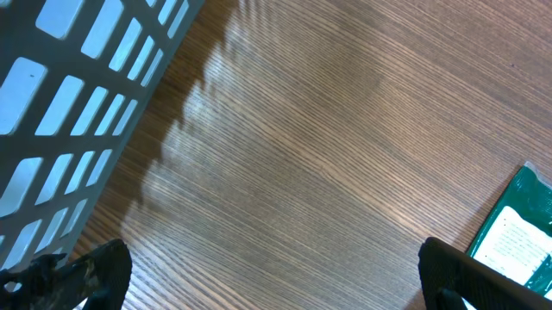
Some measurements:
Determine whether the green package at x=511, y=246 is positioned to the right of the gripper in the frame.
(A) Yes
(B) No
A
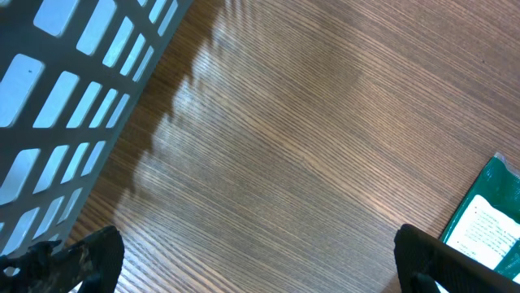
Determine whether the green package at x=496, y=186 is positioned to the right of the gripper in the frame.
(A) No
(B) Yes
B
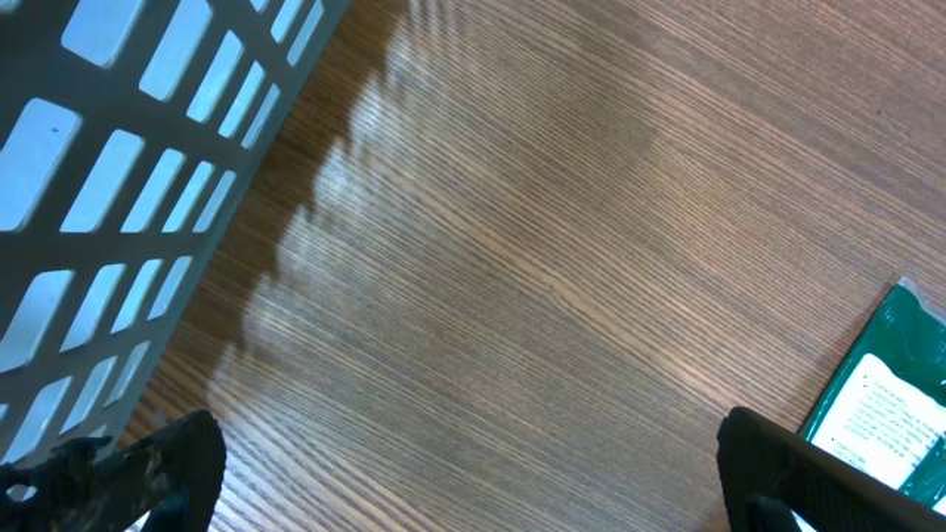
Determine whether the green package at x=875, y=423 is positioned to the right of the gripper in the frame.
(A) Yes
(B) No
A
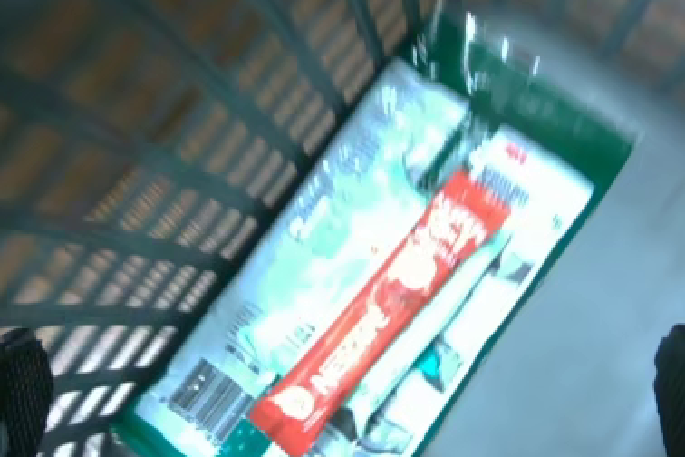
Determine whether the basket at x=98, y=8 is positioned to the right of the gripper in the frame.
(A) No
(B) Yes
A
